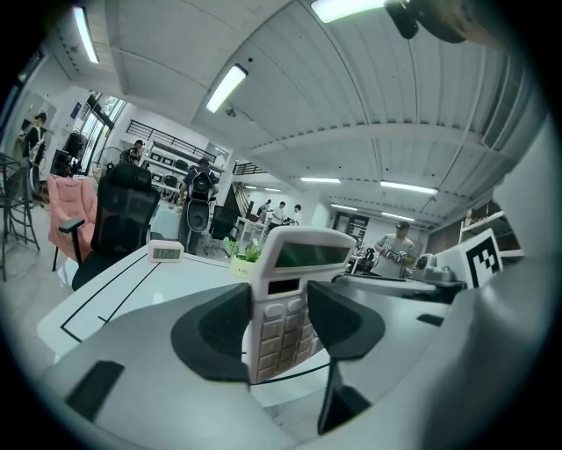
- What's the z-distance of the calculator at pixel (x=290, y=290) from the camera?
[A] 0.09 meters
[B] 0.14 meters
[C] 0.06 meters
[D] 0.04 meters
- A
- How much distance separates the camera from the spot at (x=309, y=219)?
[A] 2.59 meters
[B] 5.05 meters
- B
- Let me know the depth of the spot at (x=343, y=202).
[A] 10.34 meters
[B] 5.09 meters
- B
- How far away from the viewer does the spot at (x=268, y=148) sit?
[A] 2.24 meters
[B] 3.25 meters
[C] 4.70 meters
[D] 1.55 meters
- B
